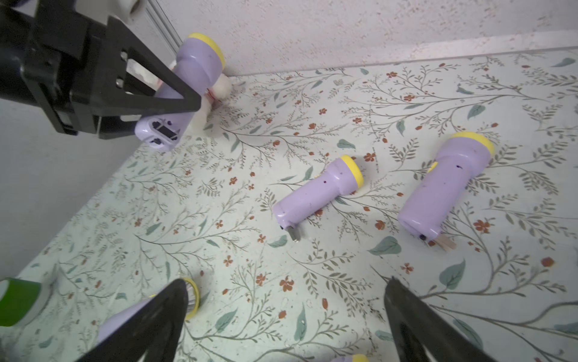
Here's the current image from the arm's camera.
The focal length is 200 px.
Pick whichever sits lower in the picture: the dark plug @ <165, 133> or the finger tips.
The finger tips.

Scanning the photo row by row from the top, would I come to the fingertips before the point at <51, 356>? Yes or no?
Yes.

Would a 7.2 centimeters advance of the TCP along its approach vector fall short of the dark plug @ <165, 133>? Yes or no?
Yes.

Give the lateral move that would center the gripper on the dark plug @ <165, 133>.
10.9 centimeters to the left.

